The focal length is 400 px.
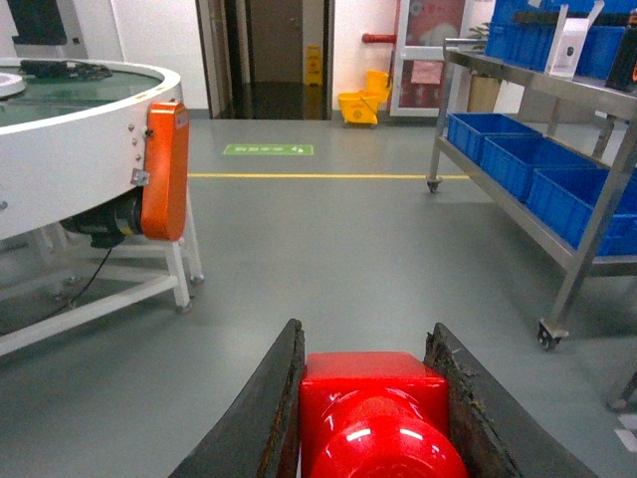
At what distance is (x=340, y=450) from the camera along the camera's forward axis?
0.068 m

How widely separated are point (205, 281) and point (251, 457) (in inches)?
73.01

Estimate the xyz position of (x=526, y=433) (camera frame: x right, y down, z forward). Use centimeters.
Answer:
(3.3, 3.0, 6.5)

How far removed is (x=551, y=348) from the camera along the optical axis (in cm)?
148.8

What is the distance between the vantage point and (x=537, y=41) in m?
1.714

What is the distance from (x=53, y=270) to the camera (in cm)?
161.4

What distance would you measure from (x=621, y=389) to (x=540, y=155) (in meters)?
1.238

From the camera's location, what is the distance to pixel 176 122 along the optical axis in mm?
1252

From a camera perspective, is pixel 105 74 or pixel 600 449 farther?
pixel 105 74

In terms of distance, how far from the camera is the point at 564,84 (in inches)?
53.70

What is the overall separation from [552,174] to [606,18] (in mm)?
571

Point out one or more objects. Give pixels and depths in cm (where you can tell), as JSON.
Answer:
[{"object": "shelf", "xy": [556, 128]}, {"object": "red block", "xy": [373, 412], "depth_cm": 7.5}]

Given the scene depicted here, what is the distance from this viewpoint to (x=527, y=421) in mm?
66

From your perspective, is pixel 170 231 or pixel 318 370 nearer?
pixel 318 370

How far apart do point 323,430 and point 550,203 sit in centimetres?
167.7

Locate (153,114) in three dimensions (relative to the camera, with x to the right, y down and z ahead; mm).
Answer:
(-524, -415, 1231)

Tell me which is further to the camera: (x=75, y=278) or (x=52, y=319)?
(x=75, y=278)

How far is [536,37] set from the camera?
67.78 inches
